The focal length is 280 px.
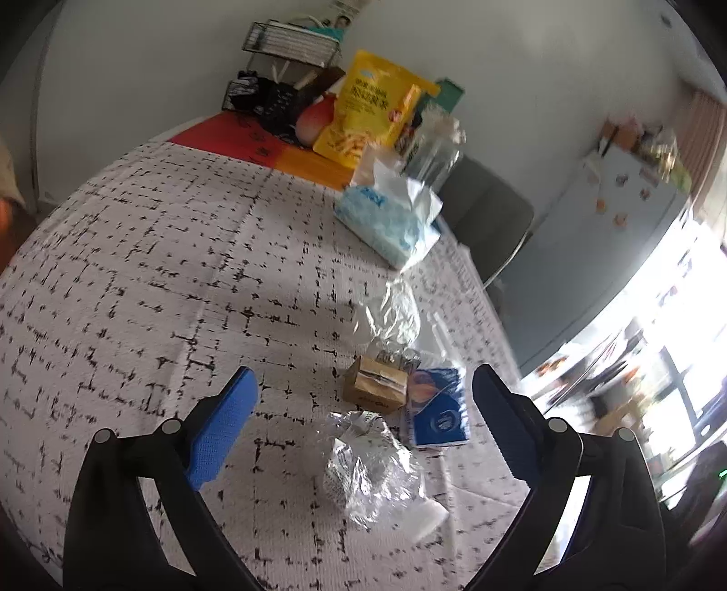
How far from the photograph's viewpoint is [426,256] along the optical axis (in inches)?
18.77

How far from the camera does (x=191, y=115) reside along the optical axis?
0.682m

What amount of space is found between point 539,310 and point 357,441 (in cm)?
120.3

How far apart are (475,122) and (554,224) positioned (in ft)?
2.004

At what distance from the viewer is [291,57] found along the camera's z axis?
0.546m

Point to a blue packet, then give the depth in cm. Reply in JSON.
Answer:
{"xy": [439, 409], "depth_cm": 22.2}

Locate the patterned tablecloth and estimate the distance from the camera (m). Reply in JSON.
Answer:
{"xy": [136, 273], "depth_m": 0.198}

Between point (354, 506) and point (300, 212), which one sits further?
point (300, 212)

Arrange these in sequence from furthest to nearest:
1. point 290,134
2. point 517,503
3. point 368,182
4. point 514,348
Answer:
point 514,348 → point 290,134 → point 368,182 → point 517,503

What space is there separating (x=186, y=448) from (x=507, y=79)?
1.186m

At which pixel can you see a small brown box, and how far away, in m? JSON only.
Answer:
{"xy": [375, 384], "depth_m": 0.213}

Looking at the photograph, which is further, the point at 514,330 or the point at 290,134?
the point at 514,330

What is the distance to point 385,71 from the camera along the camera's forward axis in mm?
493

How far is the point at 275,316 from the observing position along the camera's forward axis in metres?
0.248

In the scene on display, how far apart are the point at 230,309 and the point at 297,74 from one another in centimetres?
71.0

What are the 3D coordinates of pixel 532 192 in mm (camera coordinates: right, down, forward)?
(759, -440, 1030)

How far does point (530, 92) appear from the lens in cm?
71.9

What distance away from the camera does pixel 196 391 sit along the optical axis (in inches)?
6.55

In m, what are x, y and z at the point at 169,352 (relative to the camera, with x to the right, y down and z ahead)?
(-0.148, 0.046, 0.174)

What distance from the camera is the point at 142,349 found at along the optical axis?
0.531ft
